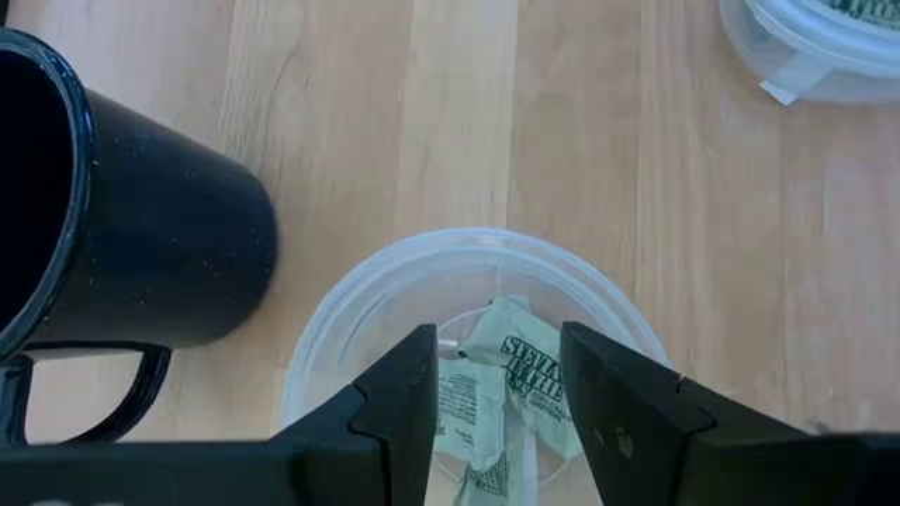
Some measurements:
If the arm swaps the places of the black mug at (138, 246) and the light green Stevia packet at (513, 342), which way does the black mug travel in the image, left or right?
right
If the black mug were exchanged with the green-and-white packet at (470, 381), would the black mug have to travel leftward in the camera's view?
no
